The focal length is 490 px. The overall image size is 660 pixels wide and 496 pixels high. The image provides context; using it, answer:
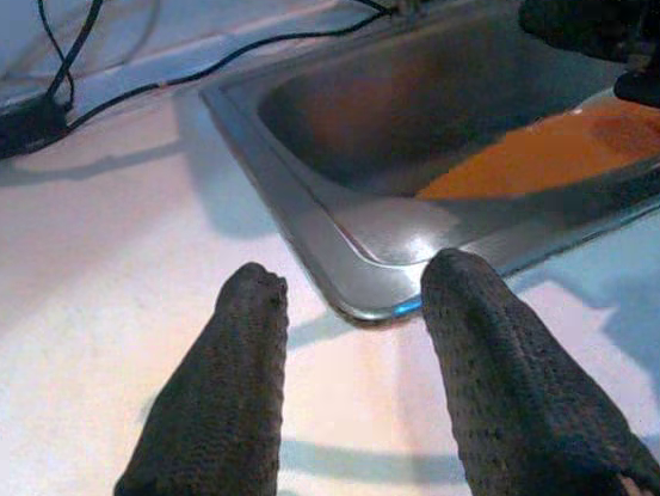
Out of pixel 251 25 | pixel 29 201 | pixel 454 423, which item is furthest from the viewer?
pixel 251 25

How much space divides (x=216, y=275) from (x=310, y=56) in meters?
0.37

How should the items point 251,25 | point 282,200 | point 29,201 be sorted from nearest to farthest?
1. point 282,200
2. point 29,201
3. point 251,25

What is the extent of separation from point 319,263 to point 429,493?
0.359ft

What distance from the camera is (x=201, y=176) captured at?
1.067ft

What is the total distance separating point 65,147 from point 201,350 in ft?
1.46

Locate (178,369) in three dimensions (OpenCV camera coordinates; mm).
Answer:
(-22, 18, 71)

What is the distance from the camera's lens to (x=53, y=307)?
9.21 inches

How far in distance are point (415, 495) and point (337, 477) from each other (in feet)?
0.07

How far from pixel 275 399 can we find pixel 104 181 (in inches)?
13.08

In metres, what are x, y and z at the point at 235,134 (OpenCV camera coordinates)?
(-0.073, -0.087, 0.374)

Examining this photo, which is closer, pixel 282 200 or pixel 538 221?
pixel 538 221

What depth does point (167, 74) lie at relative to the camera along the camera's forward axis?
1.728 ft

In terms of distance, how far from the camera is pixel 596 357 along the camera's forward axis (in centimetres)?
15.8

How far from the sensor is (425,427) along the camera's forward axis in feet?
0.49

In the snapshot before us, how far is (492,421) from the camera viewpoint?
6.8 cm

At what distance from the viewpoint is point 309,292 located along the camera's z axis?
207mm

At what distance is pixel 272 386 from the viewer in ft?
0.26

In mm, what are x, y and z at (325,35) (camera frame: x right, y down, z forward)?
(-6, -248, 566)

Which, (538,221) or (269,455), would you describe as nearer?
(269,455)

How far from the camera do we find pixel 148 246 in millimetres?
261

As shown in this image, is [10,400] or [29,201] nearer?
[10,400]

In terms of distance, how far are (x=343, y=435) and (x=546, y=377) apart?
0.10m
